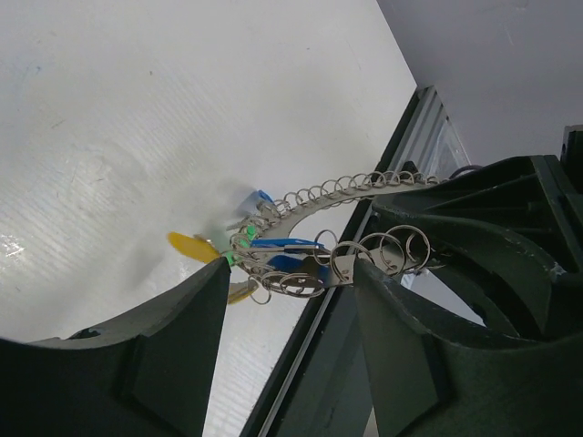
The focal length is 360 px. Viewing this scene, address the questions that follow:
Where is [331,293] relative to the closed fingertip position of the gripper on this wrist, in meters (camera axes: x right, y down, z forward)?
(0.045, 0.064, 0.269)

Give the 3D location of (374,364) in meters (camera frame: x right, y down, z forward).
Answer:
(0.025, 0.044, 0.112)

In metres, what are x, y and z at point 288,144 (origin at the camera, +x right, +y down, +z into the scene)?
(-0.006, -0.086, 0.385)

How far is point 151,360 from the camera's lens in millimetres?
70

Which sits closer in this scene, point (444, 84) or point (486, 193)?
point (486, 193)

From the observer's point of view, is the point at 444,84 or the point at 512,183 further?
the point at 444,84

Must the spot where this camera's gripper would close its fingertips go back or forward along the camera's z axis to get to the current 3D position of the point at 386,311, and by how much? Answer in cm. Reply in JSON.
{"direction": "back", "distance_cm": 5.2}

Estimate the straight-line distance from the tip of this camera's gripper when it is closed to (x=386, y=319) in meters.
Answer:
0.059

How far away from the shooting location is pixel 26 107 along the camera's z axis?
223 millimetres

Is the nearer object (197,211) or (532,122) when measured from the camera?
(197,211)

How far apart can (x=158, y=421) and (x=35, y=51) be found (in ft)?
0.847

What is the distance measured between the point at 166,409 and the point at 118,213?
209mm

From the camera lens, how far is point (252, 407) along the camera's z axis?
321mm

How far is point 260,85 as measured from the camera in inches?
14.37

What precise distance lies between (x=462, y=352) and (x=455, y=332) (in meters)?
0.021

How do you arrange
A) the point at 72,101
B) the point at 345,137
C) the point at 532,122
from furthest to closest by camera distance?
the point at 532,122 → the point at 345,137 → the point at 72,101

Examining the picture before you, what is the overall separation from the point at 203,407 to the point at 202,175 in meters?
0.227

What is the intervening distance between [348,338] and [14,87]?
37.9 centimetres

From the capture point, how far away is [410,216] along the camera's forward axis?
0.175m

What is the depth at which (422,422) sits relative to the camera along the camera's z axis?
7.4 centimetres

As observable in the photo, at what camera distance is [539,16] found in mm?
528

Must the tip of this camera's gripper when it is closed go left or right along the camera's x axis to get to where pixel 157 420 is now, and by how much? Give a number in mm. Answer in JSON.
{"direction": "left", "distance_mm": 27}

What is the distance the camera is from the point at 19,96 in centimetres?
22.1

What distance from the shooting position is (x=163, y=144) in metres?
0.285

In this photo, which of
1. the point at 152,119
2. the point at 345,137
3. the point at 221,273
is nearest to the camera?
the point at 221,273

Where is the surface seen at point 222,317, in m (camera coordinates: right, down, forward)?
(-0.027, 0.035, 0.136)

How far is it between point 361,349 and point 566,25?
55.4 centimetres
